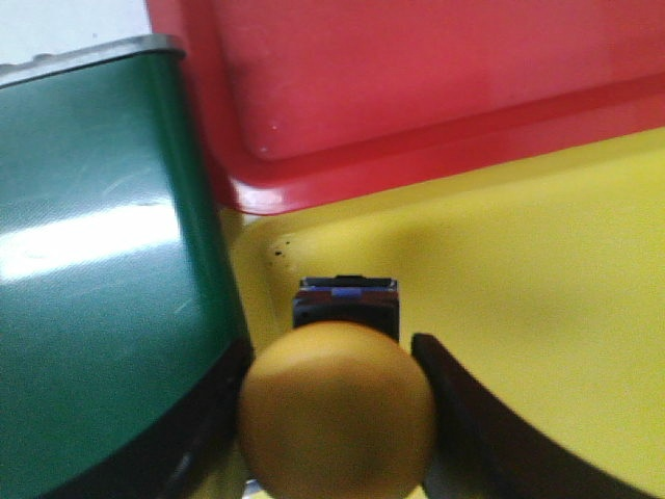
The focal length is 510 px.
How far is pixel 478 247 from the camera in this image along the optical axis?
24.7 centimetres

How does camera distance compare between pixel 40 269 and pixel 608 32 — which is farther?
pixel 608 32

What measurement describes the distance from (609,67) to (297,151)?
15.0 cm

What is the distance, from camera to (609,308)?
0.826ft

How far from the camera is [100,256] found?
0.566ft

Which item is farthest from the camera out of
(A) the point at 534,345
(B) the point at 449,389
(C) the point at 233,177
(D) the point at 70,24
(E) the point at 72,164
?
(A) the point at 534,345

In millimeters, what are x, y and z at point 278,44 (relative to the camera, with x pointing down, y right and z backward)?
(-88, -23, -235)

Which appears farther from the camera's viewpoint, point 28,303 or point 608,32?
point 608,32

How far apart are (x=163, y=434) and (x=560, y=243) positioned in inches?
8.70

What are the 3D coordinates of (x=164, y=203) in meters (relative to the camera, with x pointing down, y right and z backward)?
(-0.012, -0.055, -0.172)

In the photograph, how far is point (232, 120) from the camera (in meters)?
0.229

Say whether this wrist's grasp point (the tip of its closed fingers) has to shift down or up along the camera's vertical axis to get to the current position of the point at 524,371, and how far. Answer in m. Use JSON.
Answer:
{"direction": "down", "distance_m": 0.034}

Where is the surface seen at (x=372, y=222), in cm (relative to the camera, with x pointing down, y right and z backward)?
(-0.7, 2.1, -24.3)

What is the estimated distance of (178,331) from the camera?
176 mm

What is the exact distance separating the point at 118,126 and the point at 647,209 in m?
0.237

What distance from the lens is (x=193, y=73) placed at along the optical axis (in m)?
0.201

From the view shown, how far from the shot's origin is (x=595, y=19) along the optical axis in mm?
239

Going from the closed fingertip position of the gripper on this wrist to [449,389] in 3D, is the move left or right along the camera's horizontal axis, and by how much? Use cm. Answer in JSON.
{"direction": "right", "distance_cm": 1.8}

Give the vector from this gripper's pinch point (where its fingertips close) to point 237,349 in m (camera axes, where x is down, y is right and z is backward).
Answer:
(-0.009, -0.022, 0.011)

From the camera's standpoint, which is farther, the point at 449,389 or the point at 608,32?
the point at 608,32

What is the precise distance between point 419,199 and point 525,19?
9.6 centimetres

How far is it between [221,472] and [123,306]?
0.109 meters

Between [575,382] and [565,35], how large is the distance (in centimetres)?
16.6

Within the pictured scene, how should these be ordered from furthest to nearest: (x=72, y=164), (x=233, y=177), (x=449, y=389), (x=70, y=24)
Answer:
1. (x=70, y=24)
2. (x=233, y=177)
3. (x=72, y=164)
4. (x=449, y=389)

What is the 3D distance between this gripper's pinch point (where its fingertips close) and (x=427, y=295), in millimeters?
139

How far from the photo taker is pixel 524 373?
25.3 centimetres

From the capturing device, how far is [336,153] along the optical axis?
228 millimetres
